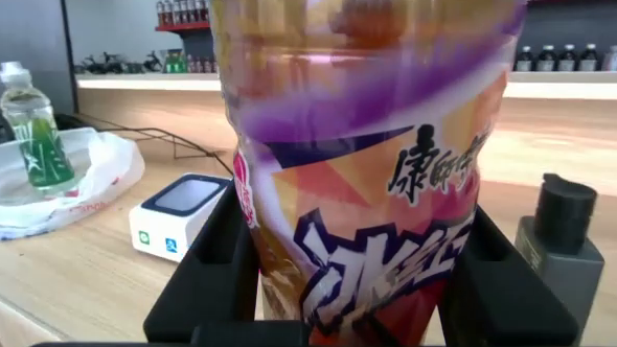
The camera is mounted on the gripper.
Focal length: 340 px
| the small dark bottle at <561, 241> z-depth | 23.3 cm. |
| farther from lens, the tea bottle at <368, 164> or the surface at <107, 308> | The surface at <107, 308>. |
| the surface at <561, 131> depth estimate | 47.2 cm. |
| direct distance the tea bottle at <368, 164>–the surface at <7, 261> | 56.6 cm. |
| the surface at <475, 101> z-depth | 6.1 cm. |
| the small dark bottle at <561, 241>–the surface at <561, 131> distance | 31.8 cm. |
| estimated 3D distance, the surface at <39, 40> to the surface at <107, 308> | 80.7 cm. |
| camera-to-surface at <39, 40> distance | 84.0 cm. |
